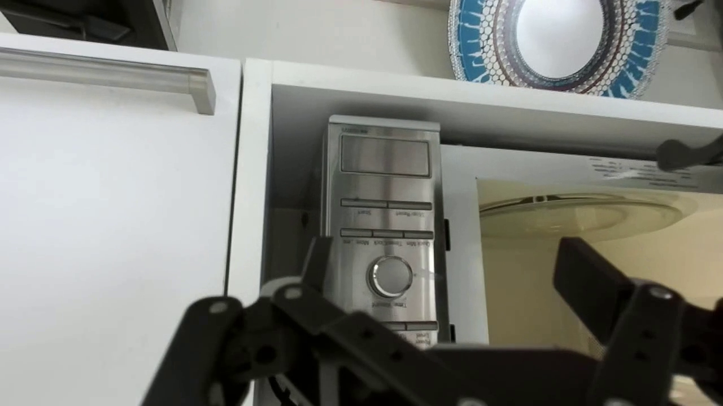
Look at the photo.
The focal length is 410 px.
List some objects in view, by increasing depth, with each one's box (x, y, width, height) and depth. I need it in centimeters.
1. white cabinet: [0, 34, 241, 372]; 25.7 cm
2. white cabinet: [234, 59, 489, 283]; 32.5 cm
3. silver microwave oven: [0, 0, 184, 51]; 49.2 cm
4. blue patterned round mirror: [449, 0, 221, 98]; 76.2 cm

